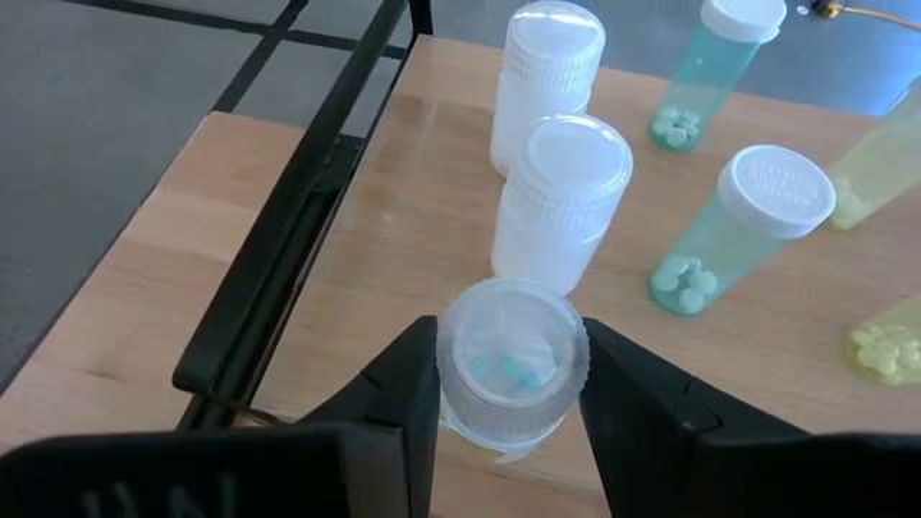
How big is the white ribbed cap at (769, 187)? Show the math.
Actual size ≈ 2.6 cm
Edges: (728, 163), (822, 219)
Size in the image = √((822 - 728)² + (219 - 163)²) = 109 px
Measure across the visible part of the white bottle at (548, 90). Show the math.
Actual size ≈ 3.2 cm
Edges: (498, 82), (589, 98)
Size in the image = √((589 - 498)² + (98 - 82)²) = 92 px
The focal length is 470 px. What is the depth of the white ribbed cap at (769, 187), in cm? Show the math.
Distance = focal length × actual size / size in the image = 470 × 2.6 / 109 = 11.2 cm
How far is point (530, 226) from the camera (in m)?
0.129
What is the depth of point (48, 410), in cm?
27.5
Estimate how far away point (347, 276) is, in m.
0.169
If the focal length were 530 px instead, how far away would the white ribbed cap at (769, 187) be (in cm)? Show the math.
Distance = focal length × actual size / size in the image = 530 × 2.6 / 109 = 12.6 cm
